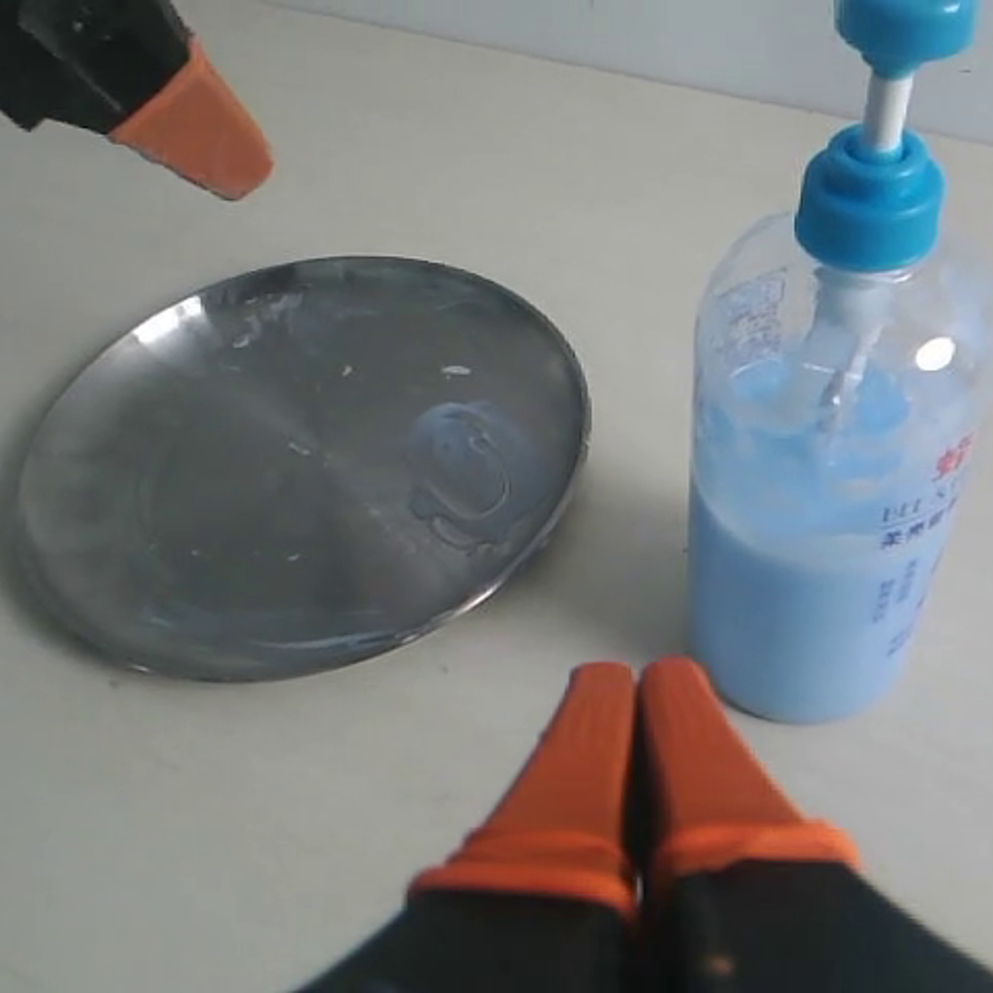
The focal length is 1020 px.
Between the bottle at (834, 497) and the plate at (276, 466), the distance is 291 mm.
Depth comparison of the plate at (276, 466) and the bottle at (834, 497): the farther is the plate.
From the image, the width of the plate at (276, 466) is estimated at 259 mm.
